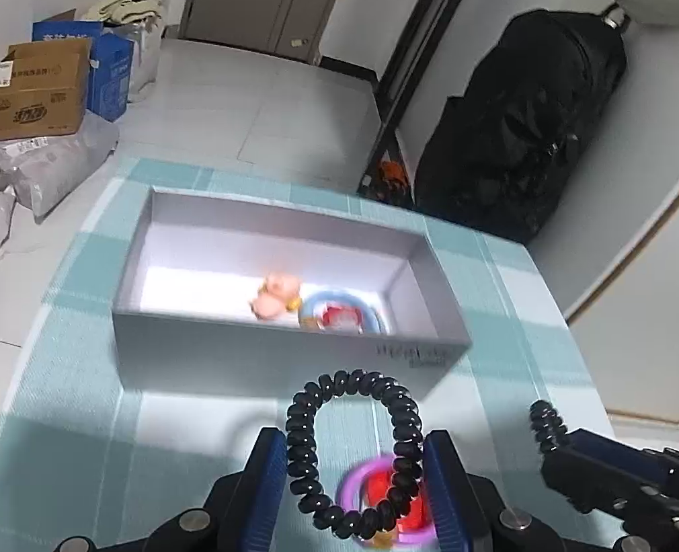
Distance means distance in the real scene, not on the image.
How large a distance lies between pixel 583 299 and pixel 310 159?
1053 millimetres

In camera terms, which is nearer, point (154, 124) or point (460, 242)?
point (460, 242)

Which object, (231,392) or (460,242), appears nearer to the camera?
(231,392)

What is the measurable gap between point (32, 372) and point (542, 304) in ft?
1.414

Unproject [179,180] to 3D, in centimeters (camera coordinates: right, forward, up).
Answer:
(-14.0, 34.2, 8.8)

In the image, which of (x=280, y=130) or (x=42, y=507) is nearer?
(x=42, y=507)

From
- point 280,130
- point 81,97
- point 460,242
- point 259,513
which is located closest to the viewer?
point 259,513

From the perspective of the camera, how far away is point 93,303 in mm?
223

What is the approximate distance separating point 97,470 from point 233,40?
2.584 metres

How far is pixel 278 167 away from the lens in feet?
4.157

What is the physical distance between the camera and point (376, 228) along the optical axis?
0.273m

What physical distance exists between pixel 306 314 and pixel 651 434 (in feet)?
3.901

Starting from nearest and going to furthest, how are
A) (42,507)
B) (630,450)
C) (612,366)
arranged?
(42,507) → (630,450) → (612,366)

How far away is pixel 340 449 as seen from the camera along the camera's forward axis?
0.210 m

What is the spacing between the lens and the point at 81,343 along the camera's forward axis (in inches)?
7.91

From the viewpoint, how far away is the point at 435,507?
0.090m

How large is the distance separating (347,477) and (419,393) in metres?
0.075

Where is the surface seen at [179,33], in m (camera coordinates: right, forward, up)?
(-0.964, 2.081, 1.517)

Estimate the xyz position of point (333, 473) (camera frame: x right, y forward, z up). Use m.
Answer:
(-0.003, 0.198, -0.102)

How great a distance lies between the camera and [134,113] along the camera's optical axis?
50.00 inches

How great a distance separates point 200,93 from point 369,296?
5.178 ft

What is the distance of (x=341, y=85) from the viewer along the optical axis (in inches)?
84.96

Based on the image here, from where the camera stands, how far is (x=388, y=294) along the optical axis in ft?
1.017
